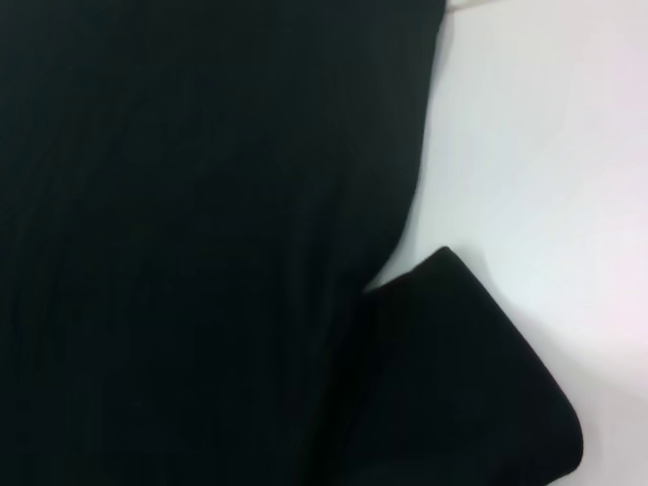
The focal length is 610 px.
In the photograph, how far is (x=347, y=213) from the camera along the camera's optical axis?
307 millimetres

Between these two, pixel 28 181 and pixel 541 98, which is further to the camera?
pixel 28 181

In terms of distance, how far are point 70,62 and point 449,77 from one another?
0.287 metres

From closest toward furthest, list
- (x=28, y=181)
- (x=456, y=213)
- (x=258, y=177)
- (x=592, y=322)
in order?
(x=592, y=322), (x=456, y=213), (x=258, y=177), (x=28, y=181)

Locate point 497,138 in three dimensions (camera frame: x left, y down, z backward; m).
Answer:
(-0.079, -0.050, -0.289)

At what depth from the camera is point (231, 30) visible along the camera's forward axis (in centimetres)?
39.7

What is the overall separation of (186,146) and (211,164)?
2.6cm

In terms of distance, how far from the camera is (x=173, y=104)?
39.2cm

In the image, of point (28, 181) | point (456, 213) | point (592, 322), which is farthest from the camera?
point (28, 181)

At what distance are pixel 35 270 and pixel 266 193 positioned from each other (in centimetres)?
15.8

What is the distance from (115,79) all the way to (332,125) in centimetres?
18.0

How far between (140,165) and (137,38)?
10.9 centimetres

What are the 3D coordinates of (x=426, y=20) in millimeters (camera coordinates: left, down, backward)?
(-53, -122, -336)

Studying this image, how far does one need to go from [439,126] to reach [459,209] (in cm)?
4.9

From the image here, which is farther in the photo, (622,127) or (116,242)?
(116,242)

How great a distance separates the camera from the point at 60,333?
13.81 inches

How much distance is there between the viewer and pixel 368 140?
1.047ft

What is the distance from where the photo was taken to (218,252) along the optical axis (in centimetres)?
32.9

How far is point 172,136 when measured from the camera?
0.381 metres

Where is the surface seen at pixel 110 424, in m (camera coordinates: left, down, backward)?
(0.111, 0.092, -0.315)

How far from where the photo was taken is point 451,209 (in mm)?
284

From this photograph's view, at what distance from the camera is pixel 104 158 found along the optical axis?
1.300 ft

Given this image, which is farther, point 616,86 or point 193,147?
point 193,147
